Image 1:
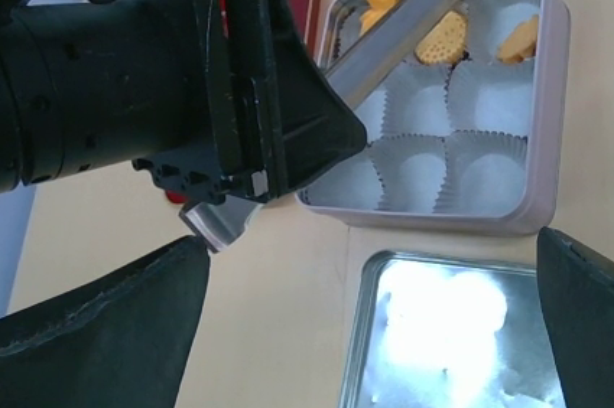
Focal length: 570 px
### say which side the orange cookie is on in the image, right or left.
right

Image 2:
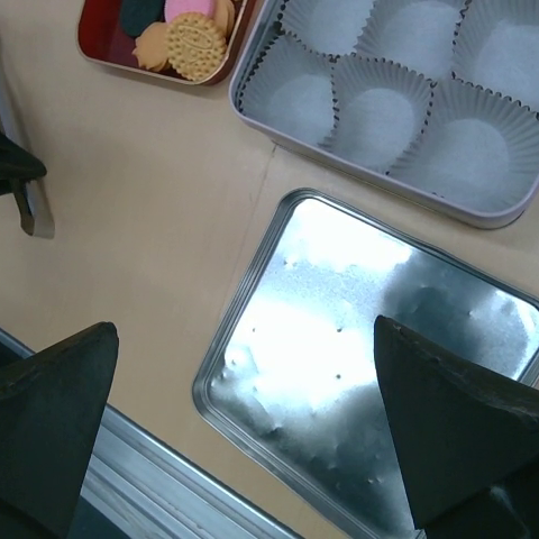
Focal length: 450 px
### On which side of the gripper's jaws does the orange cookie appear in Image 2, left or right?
left

